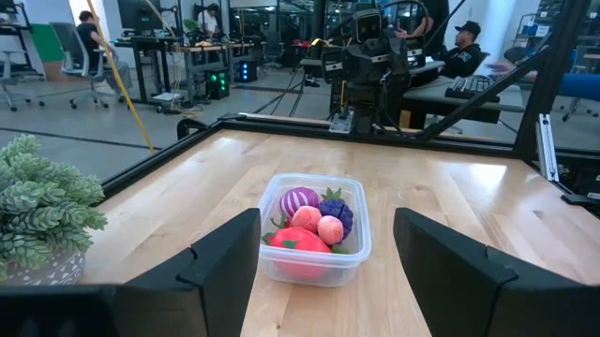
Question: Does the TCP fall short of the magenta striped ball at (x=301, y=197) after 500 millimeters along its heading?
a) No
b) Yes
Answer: a)

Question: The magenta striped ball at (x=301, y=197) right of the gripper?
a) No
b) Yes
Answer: a)

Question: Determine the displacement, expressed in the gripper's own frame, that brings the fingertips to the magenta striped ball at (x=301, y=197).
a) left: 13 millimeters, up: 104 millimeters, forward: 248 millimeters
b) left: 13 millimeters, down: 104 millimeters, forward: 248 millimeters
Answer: b)

